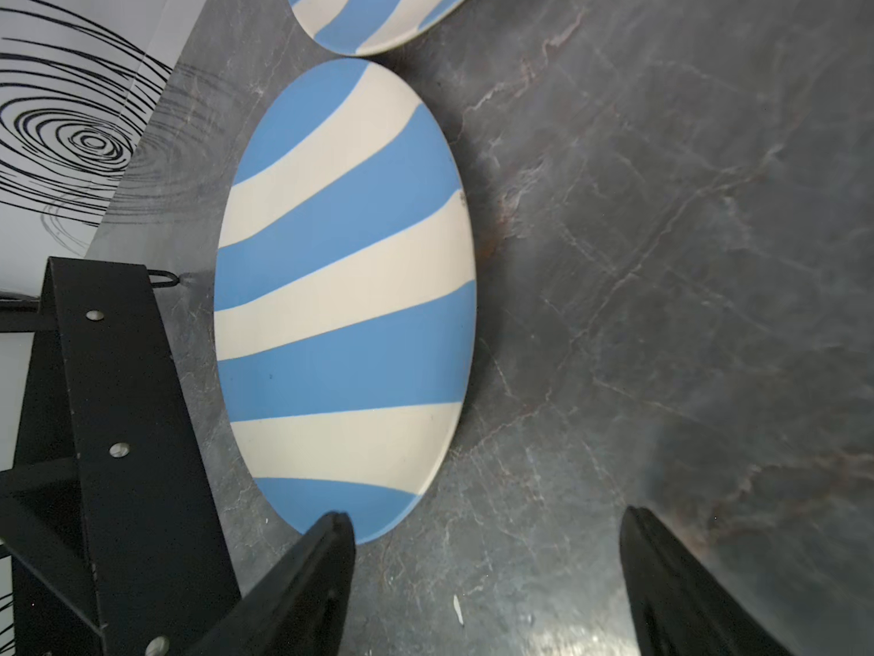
Question: Need to align with the racked blue-striped plate seen at (345, 257): what's my horizontal and vertical correction in mm? Reply in plain English.
Answer: 67 millimeters to the left and 28 millimeters up to line up with the racked blue-striped plate seen at (345, 257).

Question: How far should I advance the hand so its fingertips are level with the racked blue-striped plate seen at (345, 257) in mm? Tell me briefly.
Answer: 107 millimeters in the pointing direction.

